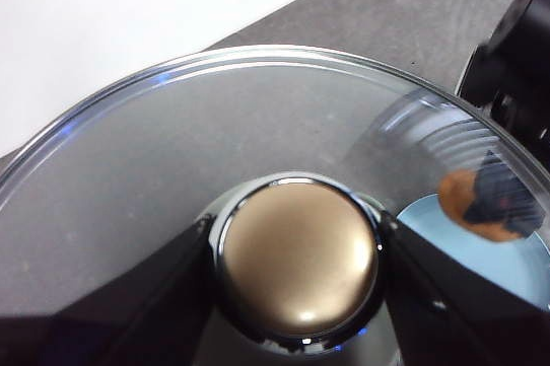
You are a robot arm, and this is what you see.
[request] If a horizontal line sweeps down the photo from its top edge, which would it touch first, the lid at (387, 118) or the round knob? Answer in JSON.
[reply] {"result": "the lid"}
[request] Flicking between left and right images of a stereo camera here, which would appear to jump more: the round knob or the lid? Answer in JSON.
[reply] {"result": "the round knob"}
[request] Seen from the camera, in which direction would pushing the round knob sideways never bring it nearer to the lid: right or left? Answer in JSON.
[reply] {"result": "left"}
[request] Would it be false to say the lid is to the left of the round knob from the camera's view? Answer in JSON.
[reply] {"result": "yes"}
